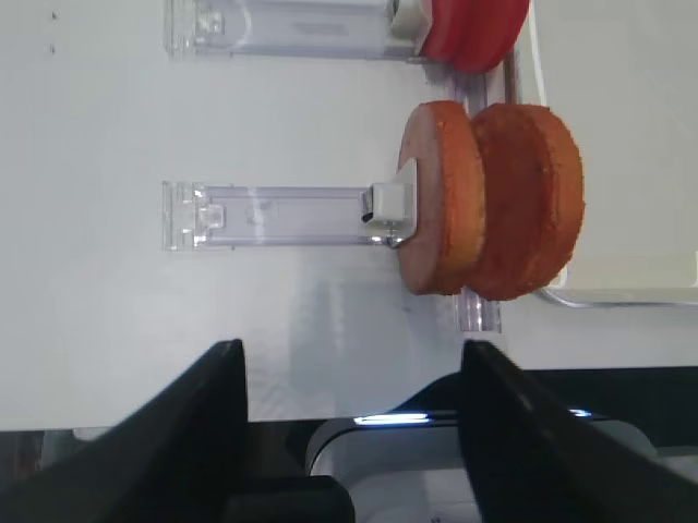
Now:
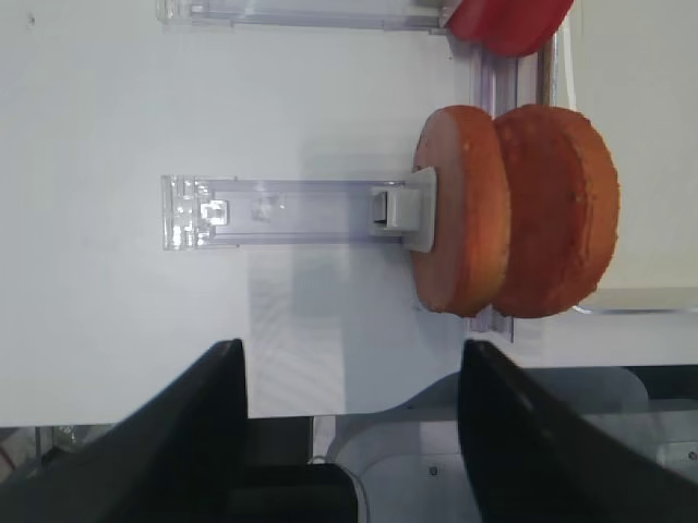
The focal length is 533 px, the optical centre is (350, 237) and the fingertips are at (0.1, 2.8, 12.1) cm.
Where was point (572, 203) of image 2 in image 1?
[539, 174]
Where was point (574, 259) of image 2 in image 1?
[547, 225]
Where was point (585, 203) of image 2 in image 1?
[551, 171]
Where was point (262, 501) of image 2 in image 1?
[257, 509]
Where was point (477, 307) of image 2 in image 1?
[460, 279]
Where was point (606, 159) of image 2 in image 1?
[567, 135]
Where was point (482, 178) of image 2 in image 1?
[456, 148]
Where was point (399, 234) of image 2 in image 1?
[387, 232]
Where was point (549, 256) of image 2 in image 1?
[524, 229]
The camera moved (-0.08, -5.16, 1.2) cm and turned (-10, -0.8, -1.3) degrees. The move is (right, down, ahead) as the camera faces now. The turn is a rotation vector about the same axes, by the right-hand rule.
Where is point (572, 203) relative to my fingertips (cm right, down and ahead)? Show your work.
Match in image 1: (539, 174)
Lens distortion: small
With the camera's turn undone = (539, 174) rotated by (10, 0.8, 1.3) degrees = (557, 81)
Disparity in y = 81 - 203 = -122 px
Pixels from centre = 81 - 237 = -156 px
Depth = (focal length * move down - pixels from centre * move ahead) / disparity = (533 * (-5.16) - (-156) * 1.2) / (-122) = (-2750.28 - (-187.2)) / (-122) = -2563.08 / (-122) = 21.0 cm
Right of the camera = (x - centre x) * depth / focal length = (572 - 350) * 21.0 / 533 = 8.7 cm
Down from the camera = (y - centre y) * depth / focal length = (203 - 237) * 21.0 / 533 = -1.3 cm
From the fingertips = (right, down, depth) - fingertips = (8.7, -1.3, 21.0) - (0.1, 2.8, 12.1) = (8.6, -4.1, 8.9) cm
Between the fingers? no
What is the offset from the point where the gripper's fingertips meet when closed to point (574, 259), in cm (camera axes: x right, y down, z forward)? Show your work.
Match in image 1: (547, 225)
Lens distortion: small
With the camera's turn undone = (547, 225) rotated by (10, 0.8, 1.3) degrees = (561, 135)
Disparity in y = 135 - 259 = -124 px
Pixels from centre = 135 - 237 = -102 px
Depth = (focal length * move down - pixels from centre * move ahead) / disparity = (533 * (-5.16) - (-102) * 1.2) / (-124) = (-2750.28 - (-122.4)) / (-124) = -2627.88 / (-124) = 21.2 cm
Right of the camera = (x - centre x) * depth / focal length = (574 - 350) * 21.2 / 533 = 8.9 cm
Down from the camera = (y - centre y) * depth / focal length = (259 - 237) * 21.2 / 533 = 0.9 cm
From the fingertips = (right, down, depth) - fingertips = (8.9, 0.9, 21.2) - (0.1, 2.8, 12.1) = (8.8, -1.9, 9.1) cm
Between the fingers? no
